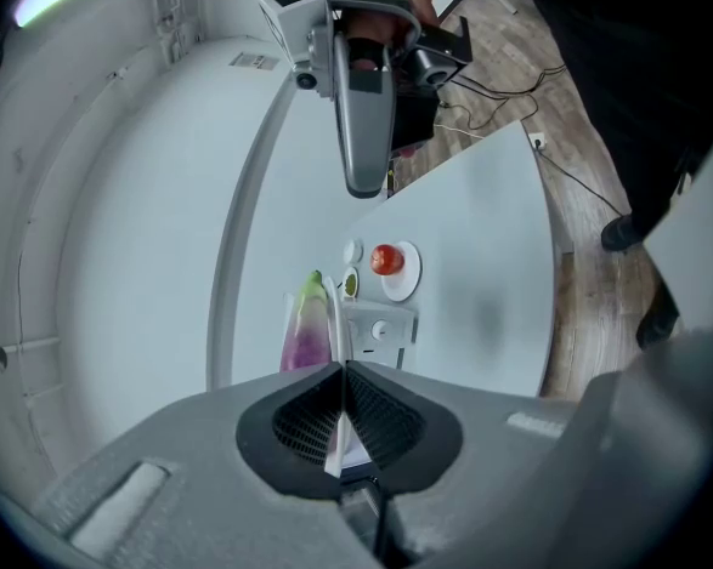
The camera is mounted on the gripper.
If I'm looking through this camera, how far away is the point at (301,154)? I need it in cm.
143.2 centimeters
Could you work out the distance between the point at (301,424) and the point at (301,154)? I need it in cm.
192.8 centimeters
i need the depth for the point at (492,210)
I need it in cm.
25.9 centimeters
What distance is the point at (243,137) from the camera at? I need it in cm.
110.1 centimeters
